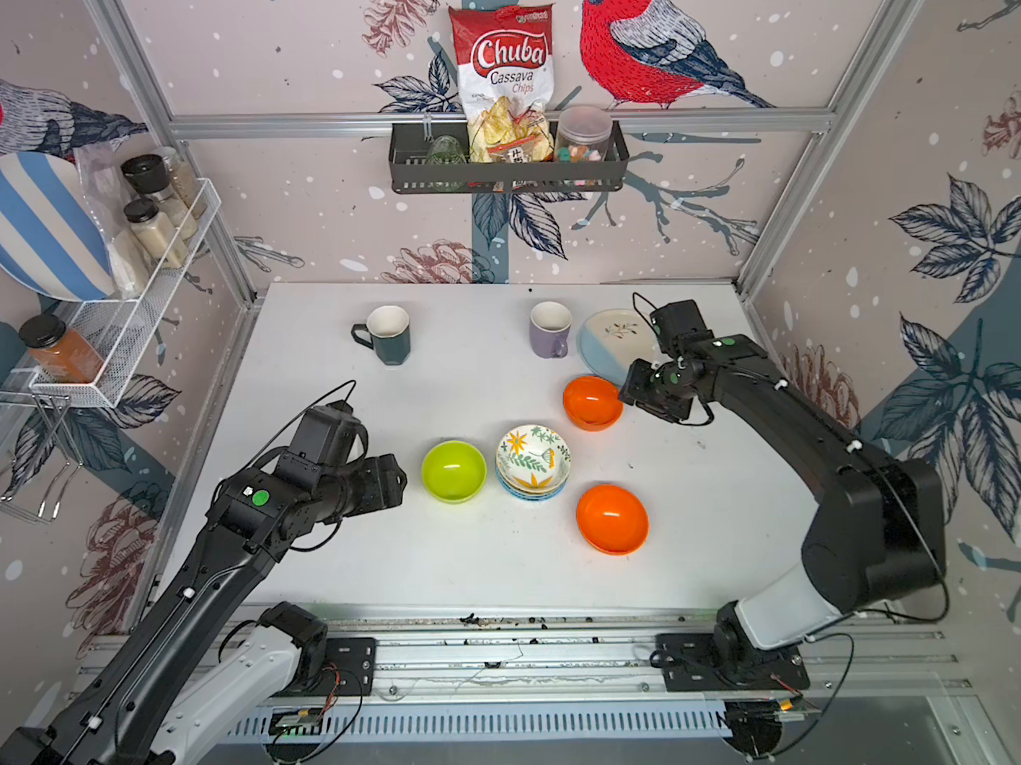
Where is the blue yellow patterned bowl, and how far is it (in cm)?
(527, 496), 84.5 cm
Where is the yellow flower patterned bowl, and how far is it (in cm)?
(531, 459), 90.3 cm
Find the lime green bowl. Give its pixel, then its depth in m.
(454, 470), 0.912 m
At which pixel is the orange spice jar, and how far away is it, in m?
(58, 354), 0.621 m
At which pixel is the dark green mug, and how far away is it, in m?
(386, 332), 1.022 m
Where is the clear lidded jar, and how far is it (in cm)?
(582, 132), 82.9 cm
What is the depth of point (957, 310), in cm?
73.1
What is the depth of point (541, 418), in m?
1.007
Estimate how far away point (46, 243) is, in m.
0.682
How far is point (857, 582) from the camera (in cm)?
44.5
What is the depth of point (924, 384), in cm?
79.1
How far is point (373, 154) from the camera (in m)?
1.017
